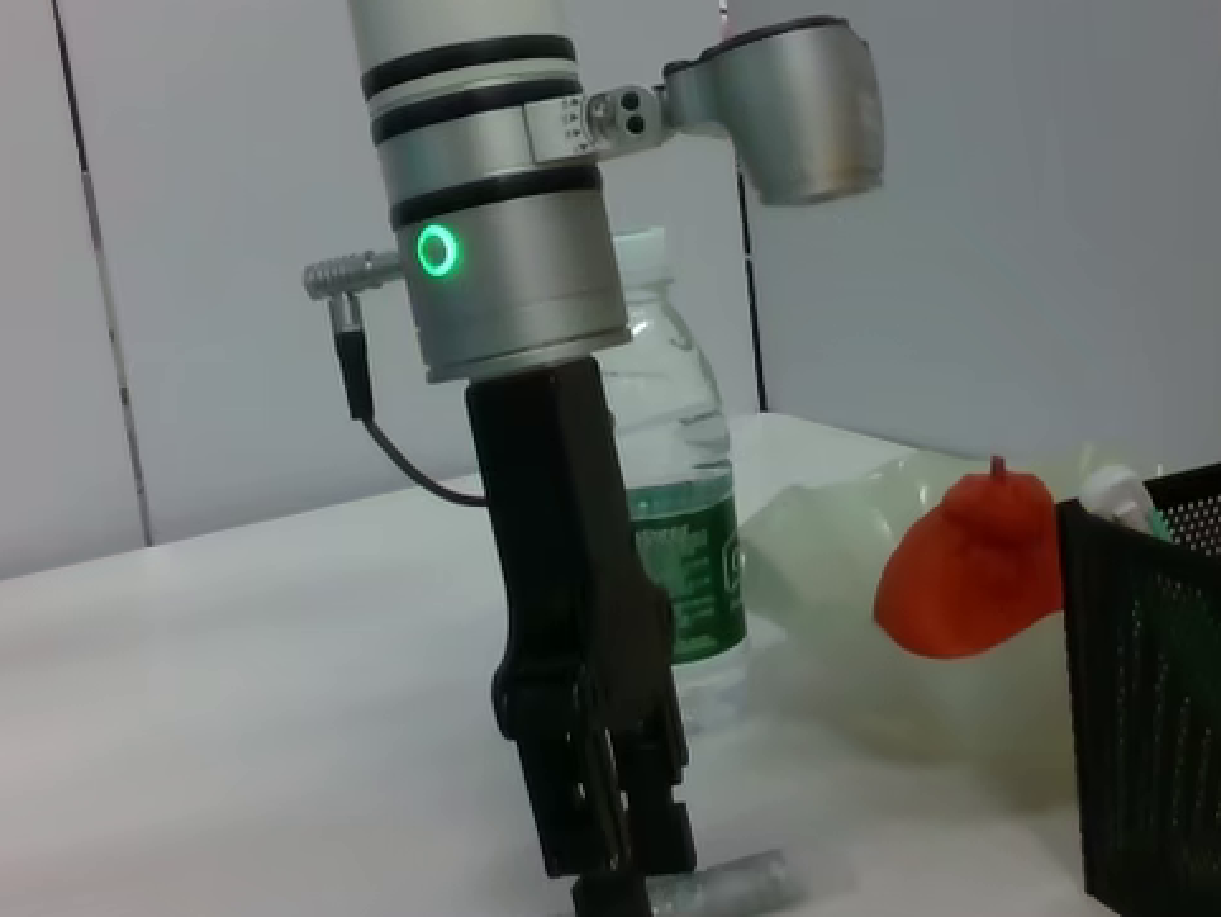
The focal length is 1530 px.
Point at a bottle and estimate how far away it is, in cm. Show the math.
Pixel: (672, 444)
Opposite edges: (630, 233), (730, 722)
Size in pixels = sqrt((730 - 630)**2 + (722 - 233)**2) = 499 px
Real size ~ 17.9 cm
Distance from the camera = focal length * real size / size in pixels = 1530 * 17.9 / 499 = 54.9 cm
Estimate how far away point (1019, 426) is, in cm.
82.7
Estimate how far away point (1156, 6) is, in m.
0.69
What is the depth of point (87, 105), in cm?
86.2
